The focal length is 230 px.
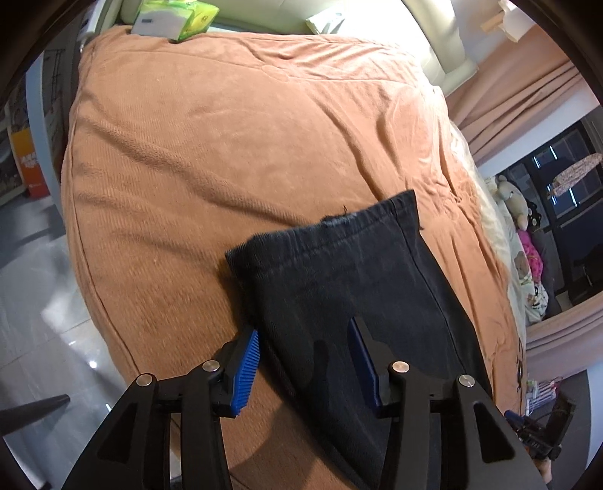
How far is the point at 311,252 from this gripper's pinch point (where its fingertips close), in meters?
0.040

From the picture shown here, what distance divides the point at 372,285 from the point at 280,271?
0.272 feet

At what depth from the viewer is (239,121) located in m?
0.175

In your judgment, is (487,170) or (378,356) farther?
(487,170)

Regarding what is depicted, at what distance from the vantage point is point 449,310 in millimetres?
220

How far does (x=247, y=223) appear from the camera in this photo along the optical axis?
131 mm

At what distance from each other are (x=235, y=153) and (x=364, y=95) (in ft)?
1.133

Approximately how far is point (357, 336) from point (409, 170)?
420 millimetres

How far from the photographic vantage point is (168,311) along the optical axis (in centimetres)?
8.8

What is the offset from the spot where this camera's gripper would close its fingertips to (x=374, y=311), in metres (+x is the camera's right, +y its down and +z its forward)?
(0.052, 0.003, 0.029)

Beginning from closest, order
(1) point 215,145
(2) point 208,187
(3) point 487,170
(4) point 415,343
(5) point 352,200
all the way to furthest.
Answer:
(2) point 208,187
(1) point 215,145
(4) point 415,343
(5) point 352,200
(3) point 487,170

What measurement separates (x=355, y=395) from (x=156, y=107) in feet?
0.800

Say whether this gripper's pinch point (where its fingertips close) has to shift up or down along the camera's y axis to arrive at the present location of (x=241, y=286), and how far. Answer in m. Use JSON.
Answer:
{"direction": "up", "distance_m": 0.022}

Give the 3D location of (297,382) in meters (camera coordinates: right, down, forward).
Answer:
(-0.002, 0.062, 0.105)

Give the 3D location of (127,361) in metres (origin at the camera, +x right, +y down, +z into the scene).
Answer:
(-0.076, 0.044, 0.072)

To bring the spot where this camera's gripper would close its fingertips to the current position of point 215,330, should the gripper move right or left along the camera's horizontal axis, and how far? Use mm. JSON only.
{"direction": "left", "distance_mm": 40}

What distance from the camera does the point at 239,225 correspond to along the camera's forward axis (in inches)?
5.02

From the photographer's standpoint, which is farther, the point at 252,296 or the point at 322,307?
the point at 322,307

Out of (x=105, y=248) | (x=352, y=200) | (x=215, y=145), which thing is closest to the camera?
(x=105, y=248)

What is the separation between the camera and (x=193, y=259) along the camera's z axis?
103mm

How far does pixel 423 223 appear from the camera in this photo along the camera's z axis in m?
0.335

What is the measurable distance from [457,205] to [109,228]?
735mm

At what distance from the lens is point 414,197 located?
239 mm

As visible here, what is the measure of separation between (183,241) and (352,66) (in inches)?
18.53

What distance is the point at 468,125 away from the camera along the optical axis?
1.002 meters

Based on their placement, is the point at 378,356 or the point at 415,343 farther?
the point at 415,343

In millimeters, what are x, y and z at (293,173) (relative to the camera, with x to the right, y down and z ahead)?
(-8, -72, 187)
